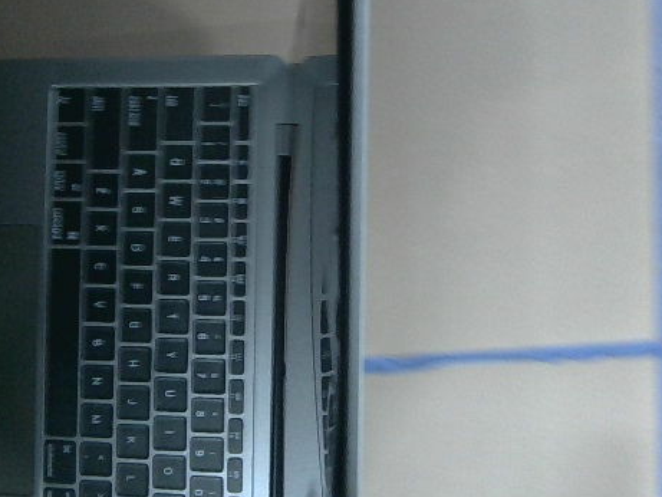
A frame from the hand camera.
### camera to the dark keyboard at (165,332) distance pls
No need to be exact.
33 centimeters

### camera to point (144,379) distance pls
No need to be exact.
33 centimeters

### camera to point (89,453) distance pls
No need to be exact.
33 centimeters

### camera to point (17,397) distance pls
No need to be exact.
33 centimeters

### camera to point (460,292) distance pls
No need to be exact.
38 centimeters

### camera to point (252,433) distance pls
No need to be exact.
33 centimeters

